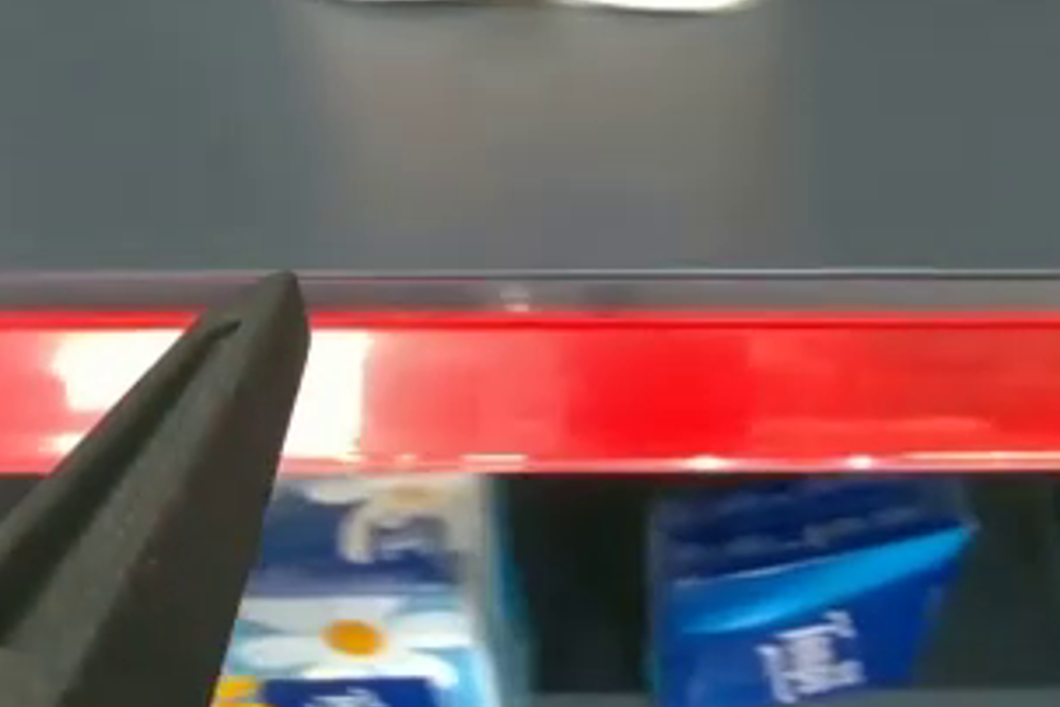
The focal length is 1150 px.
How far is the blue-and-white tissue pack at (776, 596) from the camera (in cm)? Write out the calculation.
Actual size ≈ 14.7 cm
Edge pixels: (651, 614), (952, 571)
Size in pixels = √((952 - 651)² + (614 - 571)²) = 304 px
Depth = focal length × actual size / size in pixels = 1150 × 14.7 / 304 = 55.6 cm
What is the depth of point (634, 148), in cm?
30.0
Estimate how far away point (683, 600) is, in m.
0.526
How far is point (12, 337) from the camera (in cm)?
26.3
